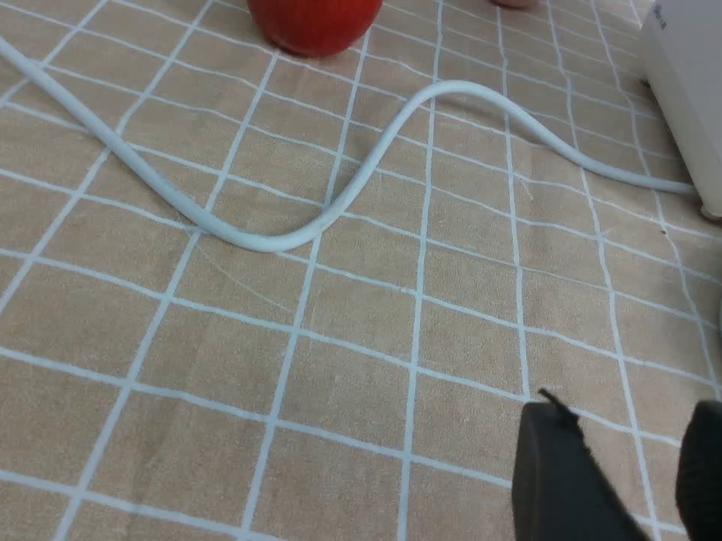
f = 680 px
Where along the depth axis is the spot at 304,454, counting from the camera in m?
Approximately 0.222 metres.
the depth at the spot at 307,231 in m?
Estimated at 0.287 metres.
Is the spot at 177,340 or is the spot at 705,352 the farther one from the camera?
The spot at 705,352 is deeper.
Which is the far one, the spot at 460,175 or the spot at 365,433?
The spot at 460,175 is deeper.
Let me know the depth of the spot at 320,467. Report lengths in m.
Somewhere near 0.221 metres.
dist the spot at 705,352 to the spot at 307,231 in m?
I'd say 0.198 metres.
